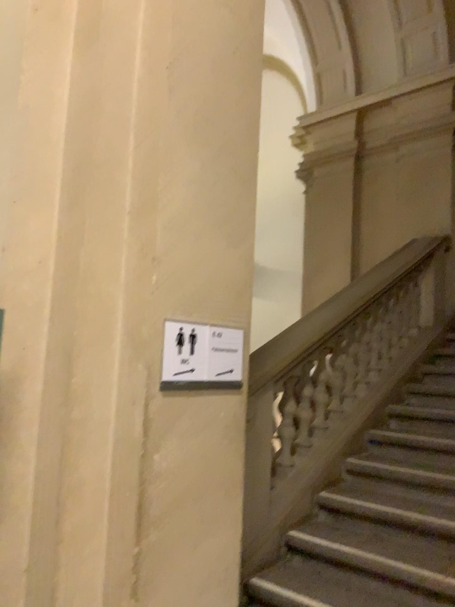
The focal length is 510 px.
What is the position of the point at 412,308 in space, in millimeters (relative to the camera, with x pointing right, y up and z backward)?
(1675, -59, -4633)

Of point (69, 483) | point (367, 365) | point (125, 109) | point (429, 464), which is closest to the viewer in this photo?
point (69, 483)

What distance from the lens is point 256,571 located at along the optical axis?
259 cm

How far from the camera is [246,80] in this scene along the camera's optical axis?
214cm

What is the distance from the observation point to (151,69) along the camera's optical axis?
1843mm

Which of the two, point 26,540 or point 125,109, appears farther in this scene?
point 125,109

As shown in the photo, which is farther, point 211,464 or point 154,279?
point 211,464

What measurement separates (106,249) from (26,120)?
52 centimetres

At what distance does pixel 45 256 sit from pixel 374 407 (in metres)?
2.76

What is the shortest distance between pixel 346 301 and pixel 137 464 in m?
2.52

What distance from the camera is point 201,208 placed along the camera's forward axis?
6.25 ft

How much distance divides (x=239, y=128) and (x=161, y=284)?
0.79 metres

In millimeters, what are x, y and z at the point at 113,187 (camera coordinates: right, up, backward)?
(-406, 405, -1800)

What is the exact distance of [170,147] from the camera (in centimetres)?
180

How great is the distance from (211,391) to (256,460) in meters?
0.96

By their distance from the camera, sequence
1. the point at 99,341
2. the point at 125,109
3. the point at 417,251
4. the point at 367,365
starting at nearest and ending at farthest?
the point at 99,341 → the point at 125,109 → the point at 367,365 → the point at 417,251

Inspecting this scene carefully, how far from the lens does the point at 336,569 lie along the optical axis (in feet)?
8.63

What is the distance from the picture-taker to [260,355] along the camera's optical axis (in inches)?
118

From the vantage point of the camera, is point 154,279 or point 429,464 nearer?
point 154,279

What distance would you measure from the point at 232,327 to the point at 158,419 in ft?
1.60

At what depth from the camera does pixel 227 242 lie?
6.59 feet

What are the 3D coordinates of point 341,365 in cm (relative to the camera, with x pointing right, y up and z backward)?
(82, -46, -371)

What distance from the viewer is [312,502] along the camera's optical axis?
3020 millimetres
